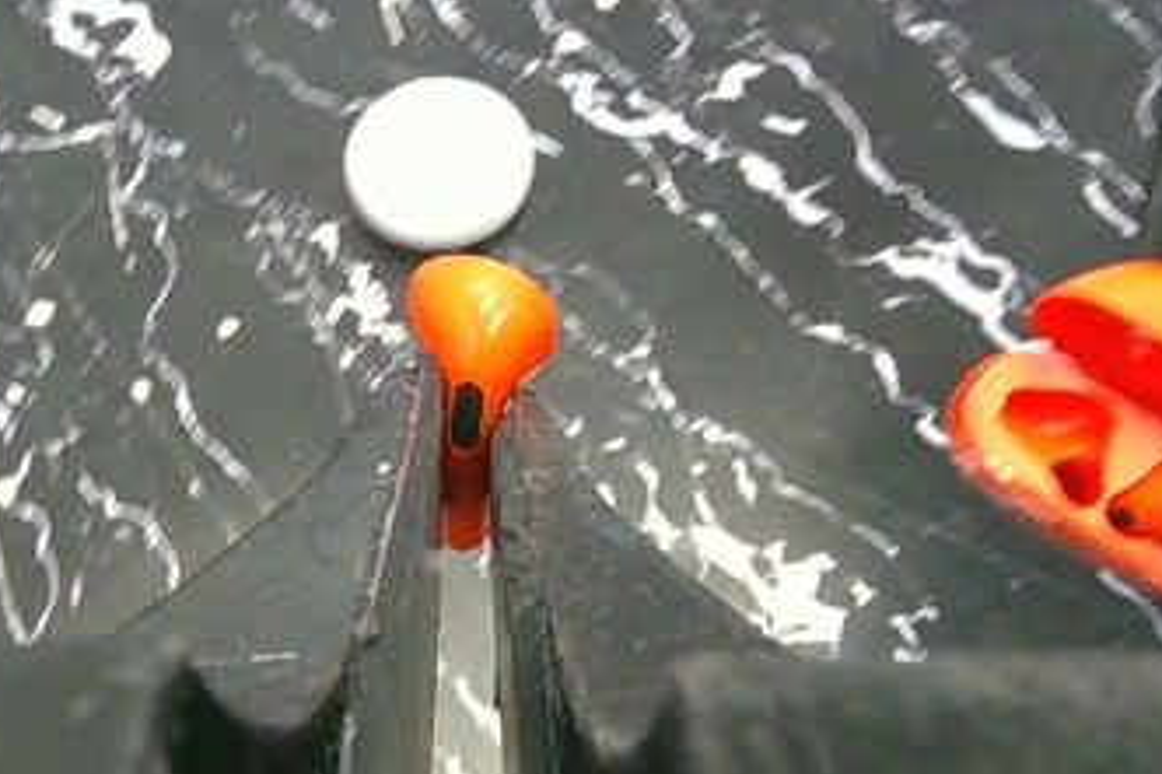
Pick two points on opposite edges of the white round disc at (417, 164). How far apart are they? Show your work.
Real size: about 5.0 cm
Edge pixels: (344, 164), (533, 164)
Apparent size = 533 - 344 = 189 px
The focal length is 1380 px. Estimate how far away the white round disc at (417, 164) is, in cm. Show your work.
Depth = focal length * real size / apparent size = 1380 * 5.0 / 189 = 36.5 cm
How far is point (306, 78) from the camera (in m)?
0.397
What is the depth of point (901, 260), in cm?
36.7
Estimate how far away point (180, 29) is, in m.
0.407
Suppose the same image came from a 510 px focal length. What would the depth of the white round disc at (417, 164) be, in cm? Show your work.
Depth = focal length * real size / apparent size = 510 * 5.0 / 189 = 13.5 cm
